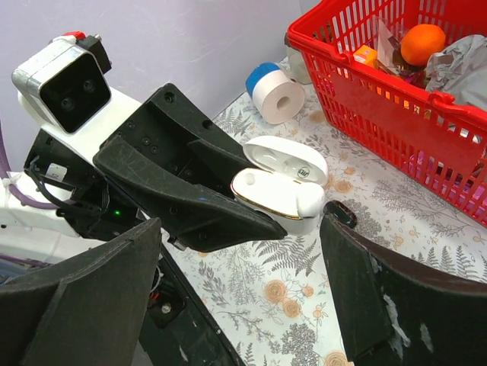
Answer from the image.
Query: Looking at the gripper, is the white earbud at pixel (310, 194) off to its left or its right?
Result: right
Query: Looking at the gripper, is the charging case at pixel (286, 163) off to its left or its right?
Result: right
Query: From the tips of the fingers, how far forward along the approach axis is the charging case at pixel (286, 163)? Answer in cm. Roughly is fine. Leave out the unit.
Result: 4
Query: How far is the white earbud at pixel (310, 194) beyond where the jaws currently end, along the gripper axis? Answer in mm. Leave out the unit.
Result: 17
